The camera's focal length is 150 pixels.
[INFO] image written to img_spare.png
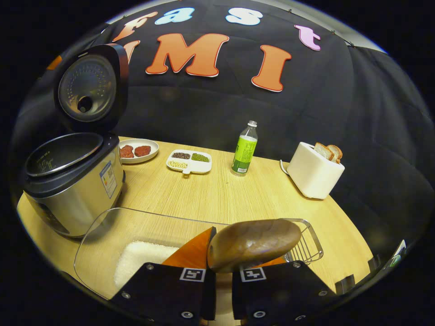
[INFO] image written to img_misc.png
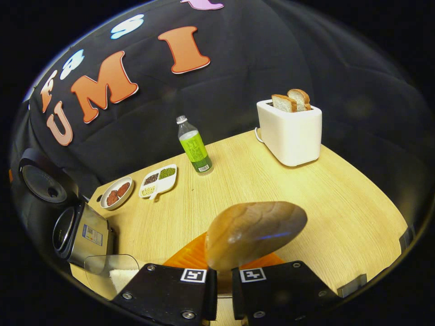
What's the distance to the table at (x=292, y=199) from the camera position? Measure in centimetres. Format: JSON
{"estimate_cm": 27}
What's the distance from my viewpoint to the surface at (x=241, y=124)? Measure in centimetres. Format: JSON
{"estimate_cm": 63}
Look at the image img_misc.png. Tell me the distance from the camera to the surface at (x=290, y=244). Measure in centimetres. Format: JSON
{"estimate_cm": 18}
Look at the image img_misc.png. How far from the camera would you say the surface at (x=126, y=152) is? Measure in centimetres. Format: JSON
{"estimate_cm": 64}
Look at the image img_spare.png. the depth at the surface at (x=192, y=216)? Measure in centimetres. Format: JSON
{"estimate_cm": 29}
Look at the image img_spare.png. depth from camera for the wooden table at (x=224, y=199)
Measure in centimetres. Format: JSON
{"estimate_cm": 37}
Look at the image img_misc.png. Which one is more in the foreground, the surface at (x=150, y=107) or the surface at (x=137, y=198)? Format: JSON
{"estimate": "surface at (x=137, y=198)"}
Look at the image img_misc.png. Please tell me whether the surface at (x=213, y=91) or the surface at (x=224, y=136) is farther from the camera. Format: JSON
{"estimate": "surface at (x=224, y=136)"}
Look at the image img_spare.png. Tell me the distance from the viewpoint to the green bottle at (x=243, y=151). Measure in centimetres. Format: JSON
{"estimate_cm": 46}
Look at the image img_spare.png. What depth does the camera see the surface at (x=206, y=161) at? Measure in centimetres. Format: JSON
{"estimate_cm": 53}
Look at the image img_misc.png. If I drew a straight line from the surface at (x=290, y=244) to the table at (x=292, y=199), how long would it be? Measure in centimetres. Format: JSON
{"estimate_cm": 11}
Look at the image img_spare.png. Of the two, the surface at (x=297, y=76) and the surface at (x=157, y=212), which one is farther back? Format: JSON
{"estimate": "surface at (x=297, y=76)"}
